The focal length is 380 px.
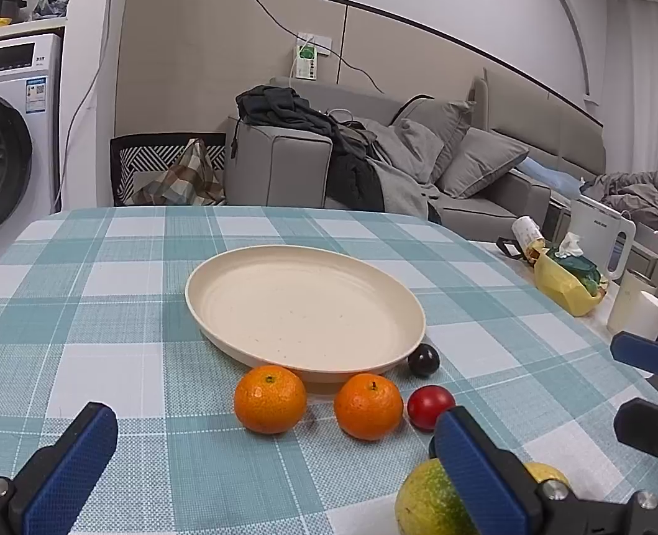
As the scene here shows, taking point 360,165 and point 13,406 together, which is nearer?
point 13,406

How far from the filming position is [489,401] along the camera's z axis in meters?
0.264

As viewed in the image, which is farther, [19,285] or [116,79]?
[116,79]

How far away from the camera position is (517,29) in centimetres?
202.2

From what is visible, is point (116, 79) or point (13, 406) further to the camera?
point (116, 79)

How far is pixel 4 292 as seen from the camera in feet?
0.856

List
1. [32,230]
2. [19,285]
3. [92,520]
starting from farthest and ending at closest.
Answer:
[32,230]
[19,285]
[92,520]

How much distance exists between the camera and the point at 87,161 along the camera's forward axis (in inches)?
39.62

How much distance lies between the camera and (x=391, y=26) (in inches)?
67.42

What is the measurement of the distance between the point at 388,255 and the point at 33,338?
1.370ft

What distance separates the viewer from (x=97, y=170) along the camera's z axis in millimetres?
1066

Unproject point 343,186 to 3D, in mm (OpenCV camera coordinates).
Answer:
(49, -247, 1155)

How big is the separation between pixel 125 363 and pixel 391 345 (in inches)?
8.03

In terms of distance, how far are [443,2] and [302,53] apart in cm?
99.3

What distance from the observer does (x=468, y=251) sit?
0.599 meters

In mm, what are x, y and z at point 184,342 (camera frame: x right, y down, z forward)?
(-107, 55, 265)

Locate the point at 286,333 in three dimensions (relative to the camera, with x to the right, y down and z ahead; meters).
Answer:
(-0.033, 0.052, 0.294)

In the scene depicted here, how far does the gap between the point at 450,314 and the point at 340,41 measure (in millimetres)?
1725

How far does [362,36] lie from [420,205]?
3.475 ft

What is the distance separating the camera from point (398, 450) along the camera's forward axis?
20.8cm

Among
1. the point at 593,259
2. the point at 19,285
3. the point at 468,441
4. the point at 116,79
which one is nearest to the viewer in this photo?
the point at 468,441

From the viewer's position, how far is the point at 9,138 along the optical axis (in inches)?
31.09

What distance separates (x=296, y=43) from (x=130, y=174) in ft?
3.215
